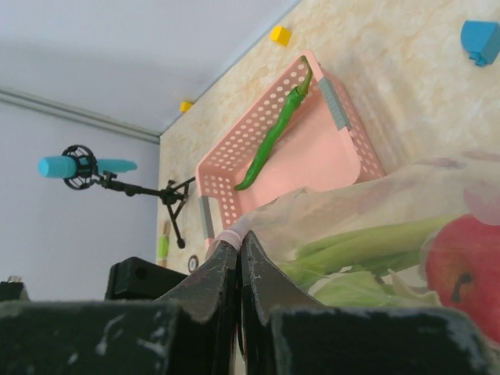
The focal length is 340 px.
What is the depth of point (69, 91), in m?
0.853
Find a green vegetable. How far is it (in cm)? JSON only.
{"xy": [298, 93], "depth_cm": 47.2}
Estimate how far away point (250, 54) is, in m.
0.702
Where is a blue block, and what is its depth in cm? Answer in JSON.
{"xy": [482, 33], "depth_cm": 32.2}
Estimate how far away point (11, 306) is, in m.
0.033
